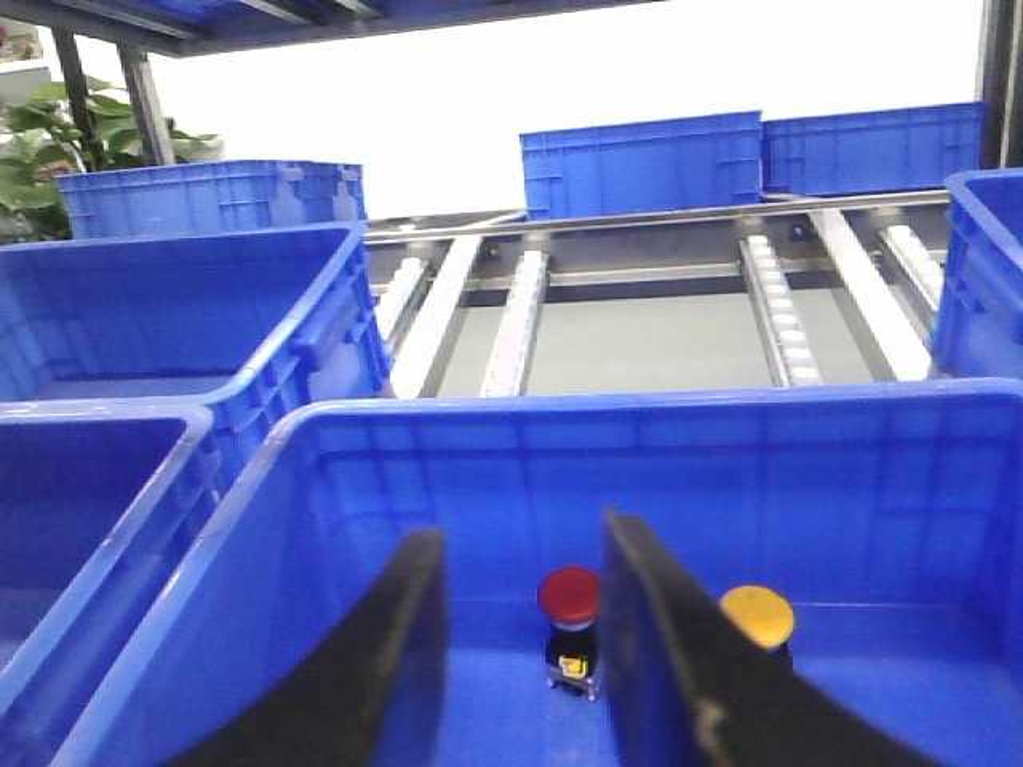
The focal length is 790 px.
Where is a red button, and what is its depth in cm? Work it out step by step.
Pixel: (569, 590)
Opposite edges: (568, 566), (568, 622)
Span in the image = 622 - 566 = 56 px
Real span ≈ 3.3 cm
Depth = focal length * real span / span in the image = 790 * 3.3 / 56 = 46.6 cm
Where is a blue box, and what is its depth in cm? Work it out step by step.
Pixel: (694, 160)
Opposite edges: (526, 179), (758, 156)
Span in the image = sqrt((758 - 526)^2 + (179 - 156)^2) = 233 px
Real span ≈ 42.2 cm
Depth = focal length * real span / span in the image = 790 * 42.2 / 233 = 143.1 cm
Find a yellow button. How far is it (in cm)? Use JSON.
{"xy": [764, 615], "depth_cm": 41.4}
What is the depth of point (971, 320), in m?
0.64
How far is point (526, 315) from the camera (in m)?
0.96
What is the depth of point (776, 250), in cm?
108.3
